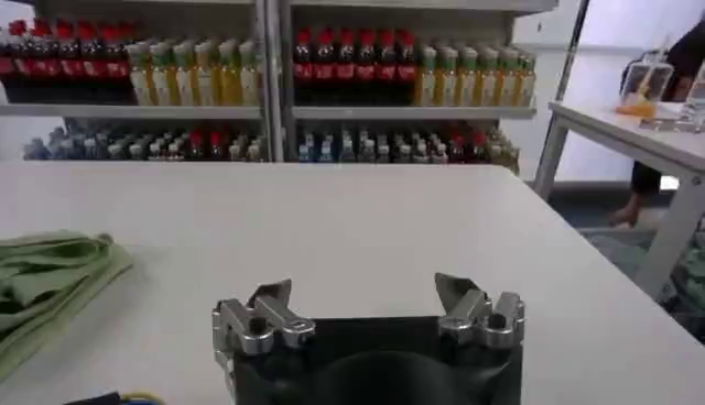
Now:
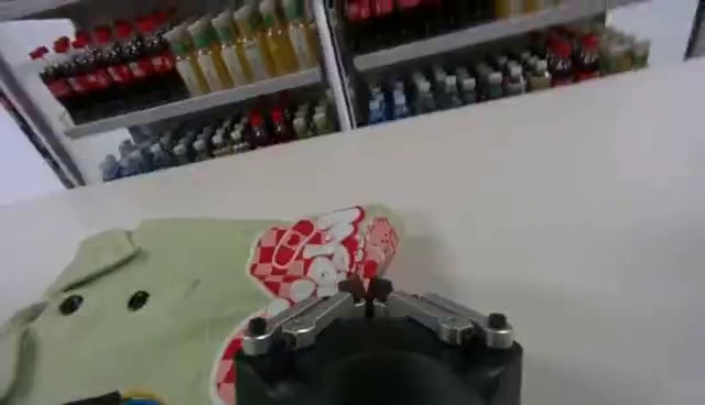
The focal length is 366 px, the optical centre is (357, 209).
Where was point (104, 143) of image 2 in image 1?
[33, 126]
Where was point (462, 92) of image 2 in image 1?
[377, 155]
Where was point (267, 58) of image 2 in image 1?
[216, 89]
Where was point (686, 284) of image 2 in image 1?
[389, 275]
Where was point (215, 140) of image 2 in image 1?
[152, 147]
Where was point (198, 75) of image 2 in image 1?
[150, 88]
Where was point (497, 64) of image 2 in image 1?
[411, 138]
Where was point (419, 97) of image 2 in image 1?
[342, 151]
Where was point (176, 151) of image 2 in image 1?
[111, 149]
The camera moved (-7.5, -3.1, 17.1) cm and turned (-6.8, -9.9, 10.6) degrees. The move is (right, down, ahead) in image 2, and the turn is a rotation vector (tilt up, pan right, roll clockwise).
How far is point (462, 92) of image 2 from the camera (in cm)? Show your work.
Match in image 1: (377, 155)
Lens distortion: small
Without the rotation = (377, 155) rotated by (6.8, 9.9, -10.6) degrees = (428, 99)
Disparity in x = 428 − 462 = -34 px
Pixels from centre = 428 − 357 = 71 px
Depth = (focal length × move right − pixels from centre × move ahead) ÷ disparity = (366 × (-7.5) − 71 × 17.1) ÷ (-34) = (-2745 − 1214.1) ÷ (-34) = -3959.1 ÷ (-34) = 116.4 cm
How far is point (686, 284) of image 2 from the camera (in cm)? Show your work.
Match in image 1: (389, 275)
Lens distortion: small
Without the rotation = (389, 275) rotated by (6.8, 9.9, -10.6) degrees = (461, 219)
Disparity in x = 461 − 686 = -225 px
Pixels from centre = 461 − 357 = 104 px
Depth = (focal length × move right − pixels from centre × move ahead) ÷ disparity = (366 × (-7.5) − 104 × 17.1) ÷ (-225) = (-2745 − 1778.4) ÷ (-225) = -4523.4 ÷ (-225) = 20.1 cm
